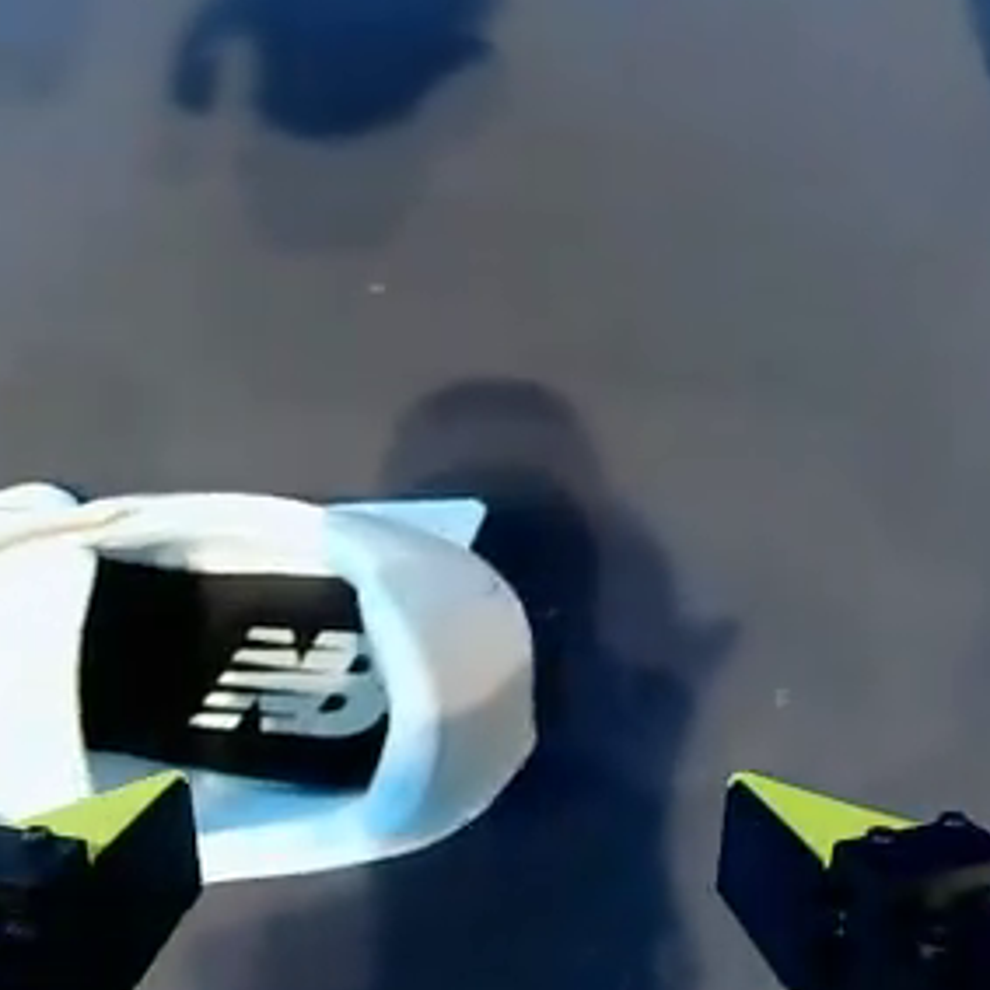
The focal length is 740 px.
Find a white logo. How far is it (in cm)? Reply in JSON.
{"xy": [316, 690], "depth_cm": 18.9}
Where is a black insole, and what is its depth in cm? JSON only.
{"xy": [208, 673], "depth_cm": 19.1}
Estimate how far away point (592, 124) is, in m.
0.249
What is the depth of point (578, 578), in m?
0.235
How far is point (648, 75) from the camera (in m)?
0.250
